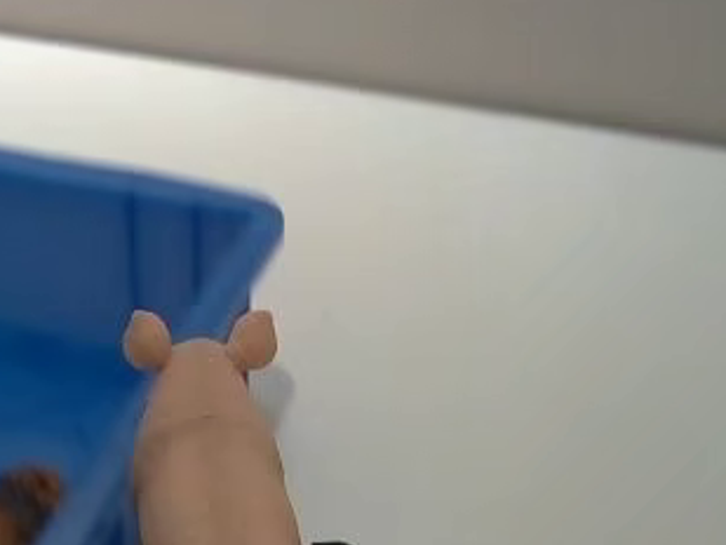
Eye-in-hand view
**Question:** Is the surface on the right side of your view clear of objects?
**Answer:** Yes, it looks clear.

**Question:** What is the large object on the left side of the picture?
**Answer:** A blue plastic bin.

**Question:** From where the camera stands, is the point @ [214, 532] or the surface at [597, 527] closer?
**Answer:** Comparing the point @ [214, 532] and the surface at [597, 527], the smaller distance from the camera belongs to the point @ [214, 532].

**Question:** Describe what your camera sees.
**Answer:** A blue plastic bin sits on a pale, whitish surface, with a blurry brown item inside it at the lower left. In front of the bin's edge is a smooth pinkish-tan object with two rounded, ear-like parts at its top. A grey-brown band runs across the top of the view.

